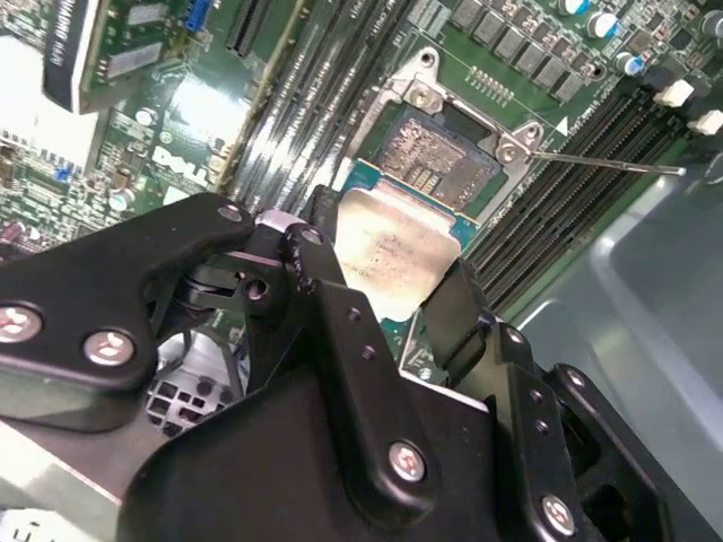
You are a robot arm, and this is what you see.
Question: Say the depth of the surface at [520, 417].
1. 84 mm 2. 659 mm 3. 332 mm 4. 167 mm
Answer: 1

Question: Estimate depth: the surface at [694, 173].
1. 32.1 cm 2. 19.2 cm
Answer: 2

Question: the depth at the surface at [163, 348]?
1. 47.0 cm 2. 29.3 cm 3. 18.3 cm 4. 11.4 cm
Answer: 2

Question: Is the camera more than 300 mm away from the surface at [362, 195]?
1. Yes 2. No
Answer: 2

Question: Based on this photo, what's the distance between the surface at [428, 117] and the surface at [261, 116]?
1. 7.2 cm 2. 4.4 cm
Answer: 1

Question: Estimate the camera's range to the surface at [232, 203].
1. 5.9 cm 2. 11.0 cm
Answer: 2

